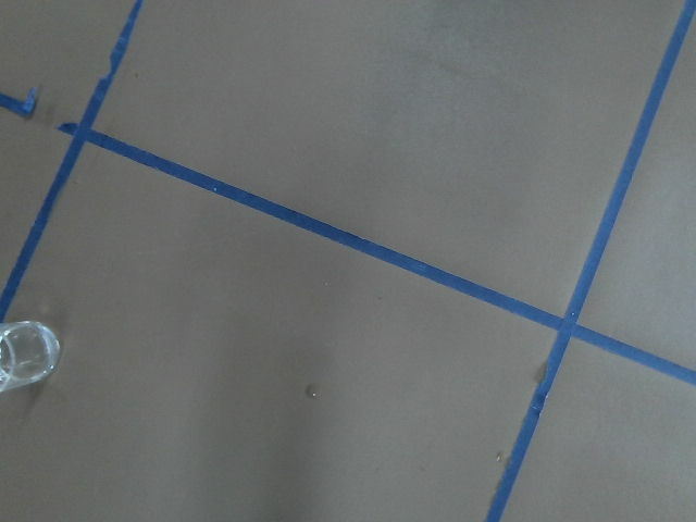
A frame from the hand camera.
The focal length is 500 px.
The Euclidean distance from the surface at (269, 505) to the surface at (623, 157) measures 0.378 m.
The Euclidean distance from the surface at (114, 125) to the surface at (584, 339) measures 0.396 m.
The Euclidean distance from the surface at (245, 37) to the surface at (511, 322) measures 0.302 m.
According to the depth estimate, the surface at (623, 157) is 0.390 m from the camera.
